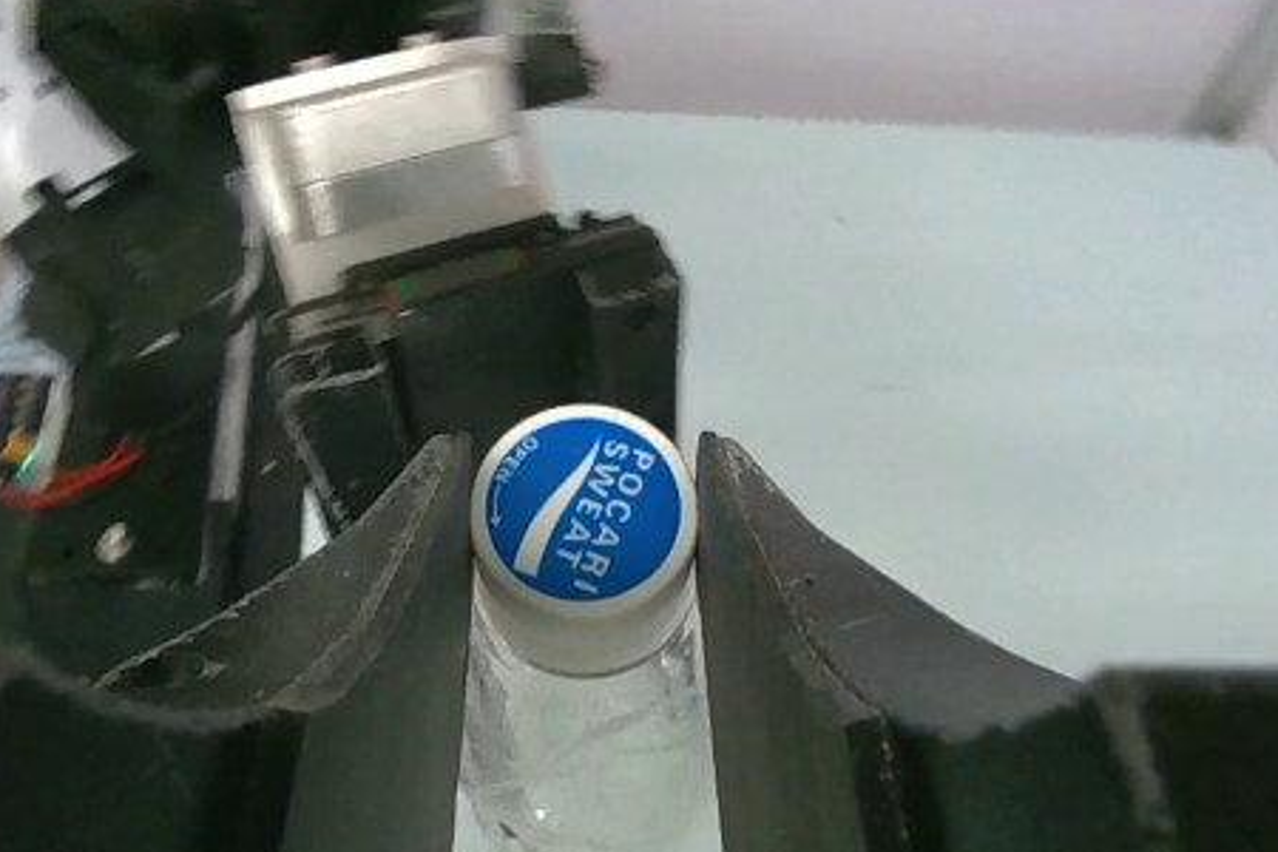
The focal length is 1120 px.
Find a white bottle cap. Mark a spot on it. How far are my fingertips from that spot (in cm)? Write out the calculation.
Where the fingertips would meet: at (586, 459), depth: about 14.9 cm
White bottle cap: at (586, 489), depth: about 13.1 cm
Ahead = object depth - fingertip depth = 13.1 - 14.9 = -1.8 cm
Right of the fingertips: about 0.0 cm
Down from the fingertips: about 0.2 cm
Total distance = sqrt(ahead^2 + right^2 + down^2) = sqrt((-1.8)^2 + 0.0^2 + 0.2^2) = 1.8 cm
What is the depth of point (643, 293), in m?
0.23
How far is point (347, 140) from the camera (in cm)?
18.3
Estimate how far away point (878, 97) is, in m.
0.86
